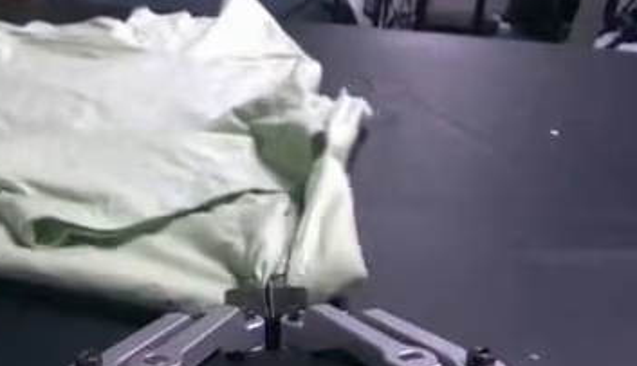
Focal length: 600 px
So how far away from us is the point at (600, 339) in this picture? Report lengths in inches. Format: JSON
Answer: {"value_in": 10.2}
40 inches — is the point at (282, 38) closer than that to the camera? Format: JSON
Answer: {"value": true}
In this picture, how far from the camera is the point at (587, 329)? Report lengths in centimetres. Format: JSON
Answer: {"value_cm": 26.4}
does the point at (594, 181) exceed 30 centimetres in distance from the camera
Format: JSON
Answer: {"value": true}
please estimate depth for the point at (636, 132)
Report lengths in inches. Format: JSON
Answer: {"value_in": 17.4}
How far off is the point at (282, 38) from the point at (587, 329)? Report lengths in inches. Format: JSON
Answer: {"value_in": 14.5}
